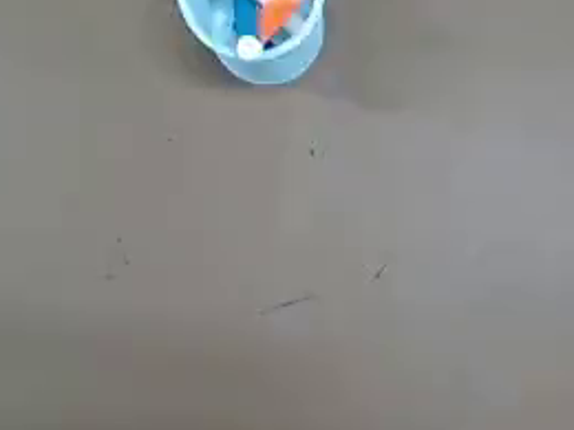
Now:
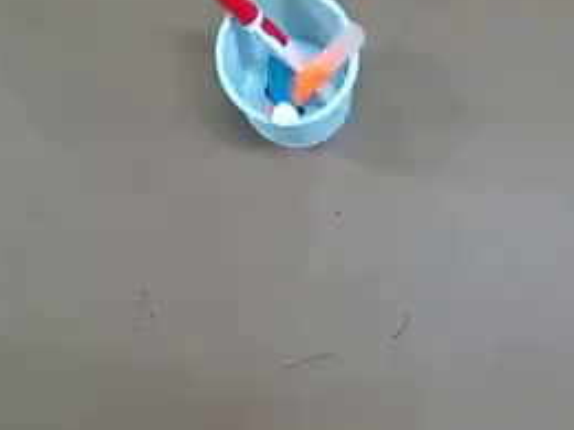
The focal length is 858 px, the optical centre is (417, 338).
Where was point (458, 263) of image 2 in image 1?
[436, 200]
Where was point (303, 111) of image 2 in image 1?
[270, 46]
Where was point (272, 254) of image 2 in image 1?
[246, 197]
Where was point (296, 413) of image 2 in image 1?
[278, 358]
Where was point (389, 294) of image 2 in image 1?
[368, 234]
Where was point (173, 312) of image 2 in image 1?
[148, 259]
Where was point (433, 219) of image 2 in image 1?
[410, 155]
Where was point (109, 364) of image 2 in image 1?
[85, 315]
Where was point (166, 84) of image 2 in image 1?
[129, 23]
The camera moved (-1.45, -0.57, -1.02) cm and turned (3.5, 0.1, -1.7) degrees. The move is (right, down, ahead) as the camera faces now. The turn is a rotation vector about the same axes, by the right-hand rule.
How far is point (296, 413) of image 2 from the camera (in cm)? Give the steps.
Match in image 1: (278, 358)
Lens distortion: small
Corrected for the turn = (278, 358) rotated by (-3.5, -0.1, 1.7) degrees = (275, 406)
Parallax in x = 275 - 296 = -21 px
Pixels from centre = 275 - 417 = -142 px
Depth = (focal length * move right - pixels from centre * move ahead) / parallax = (858 * (-1.45) - (-142) * (-1.02)) / (-21) = (-1244.1 - 144.84) / (-21) = -1388.94 / (-21) = 66.1 cm
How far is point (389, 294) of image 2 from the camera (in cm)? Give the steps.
Match in image 1: (368, 234)
Lens distortion: small
Corrected for the turn = (368, 234) rotated by (-3.5, -0.1, 1.7) degrees = (369, 285)
Parallax in x = 369 - 389 = -20 px
Pixels from centre = 369 - 417 = -48 px
Depth = (focal length * move right - pixels from centre * move ahead) / parallax = (858 * (-1.45) - (-48) * (-1.02)) / (-20) = (-1244.1 - 48.96) / (-20) = -1293.06 / (-20) = 64.7 cm
